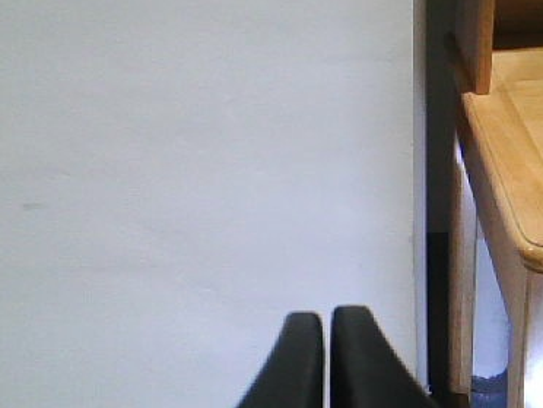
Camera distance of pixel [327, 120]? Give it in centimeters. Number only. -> 76.6
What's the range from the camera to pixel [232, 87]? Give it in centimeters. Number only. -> 75.8
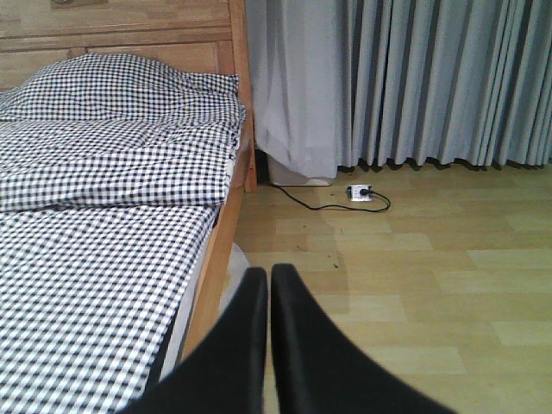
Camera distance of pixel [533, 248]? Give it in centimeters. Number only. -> 164.5
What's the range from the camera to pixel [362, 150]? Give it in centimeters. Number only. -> 228.1
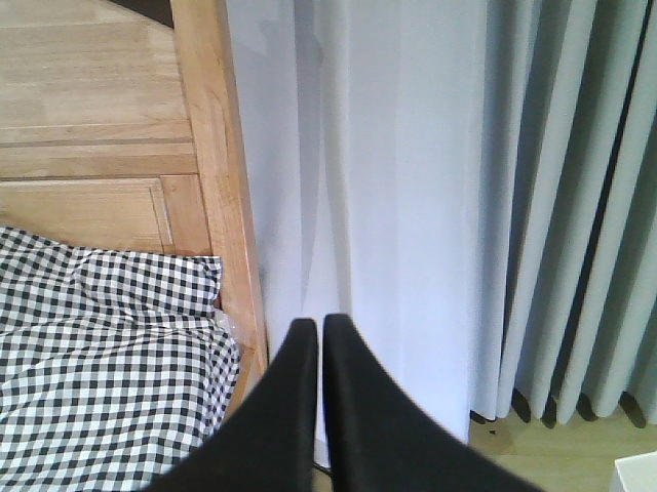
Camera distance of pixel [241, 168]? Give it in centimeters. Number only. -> 80.5
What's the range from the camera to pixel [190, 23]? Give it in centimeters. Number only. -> 69.3
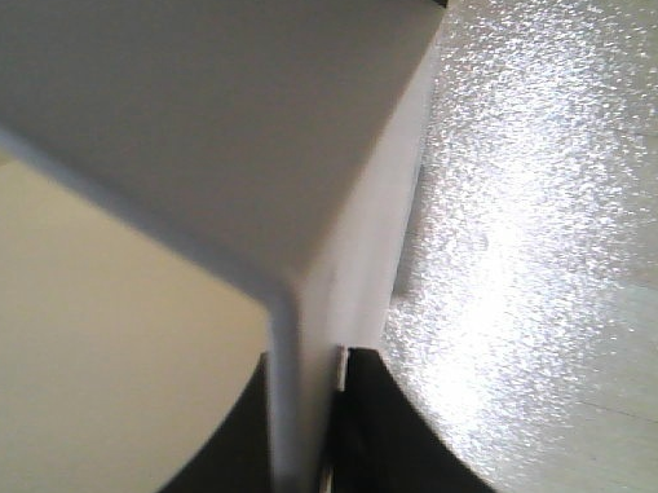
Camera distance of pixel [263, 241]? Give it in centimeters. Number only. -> 6.4
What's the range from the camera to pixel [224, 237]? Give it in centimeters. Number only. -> 6.2
